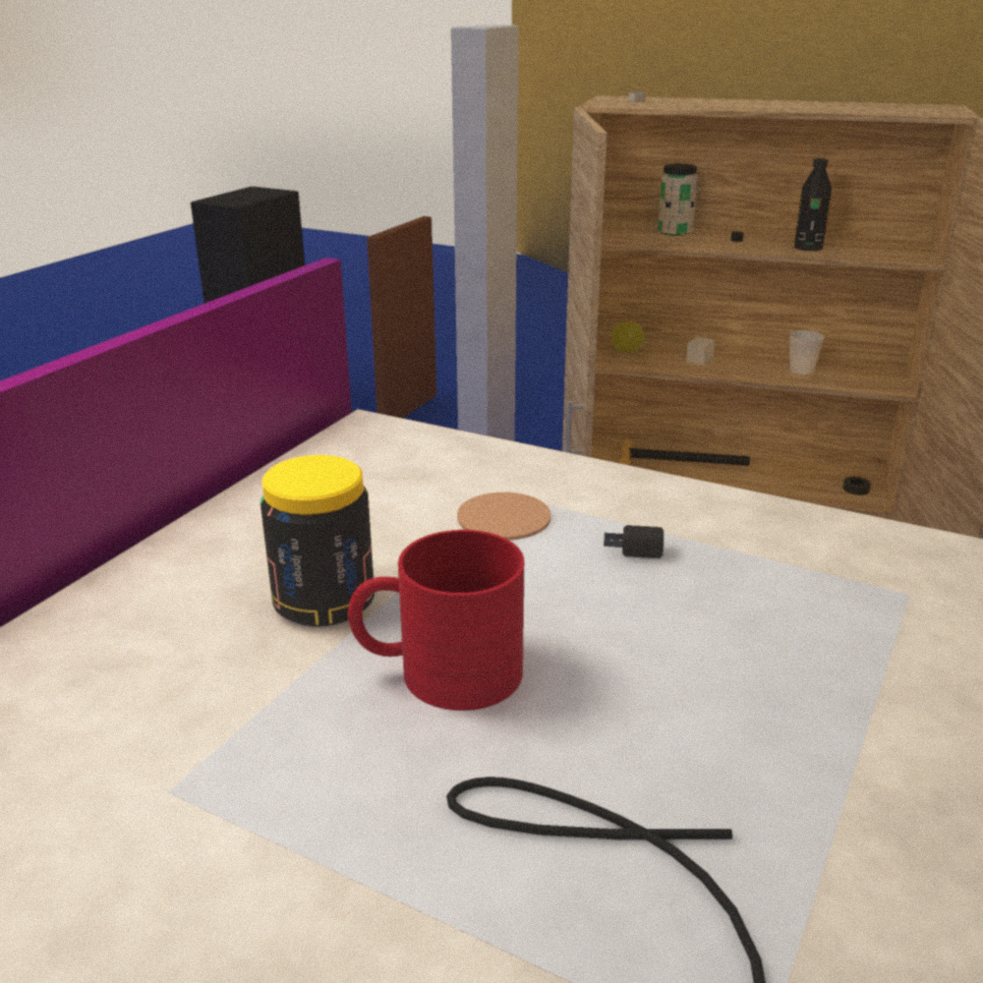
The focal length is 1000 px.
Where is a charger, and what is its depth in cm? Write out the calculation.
Location: (638, 541)
Endpoints: (603, 539), (662, 542)
Size in the image = sqrt((662 - 603)^2 + (542 - 539)^2) = 59 px
Physical size ≈ 5.1 cm
Distance from the camera = focal length * physical size / size in the image = 1000 * 5.1 / 59 = 86.4 cm
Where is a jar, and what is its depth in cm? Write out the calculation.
Location: (316, 538)
Endpoints: (311, 455), (322, 625)
Size in the image = sqrt((322 - 311)^2 + (625 - 455)^2) = 170 px
Physical size ≈ 13.4 cm
Distance from the camera = focal length * physical size / size in the image = 1000 * 13.4 / 170 = 78.8 cm
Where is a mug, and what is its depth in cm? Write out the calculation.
Location: (454, 629)
Endpoints: (348, 618), (523, 621)
Size in the image = sqrt((523 - 348)^2 + (621 - 618)^2) = 175 px
Physical size ≈ 12.3 cm
Distance from the camera = focal length * physical size / size in the image = 1000 * 12.3 / 175 = 70.3 cm
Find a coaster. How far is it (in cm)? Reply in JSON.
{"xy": [504, 514], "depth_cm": 93.6}
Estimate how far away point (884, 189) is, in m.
2.194
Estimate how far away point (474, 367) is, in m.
2.993
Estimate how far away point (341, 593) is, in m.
0.768
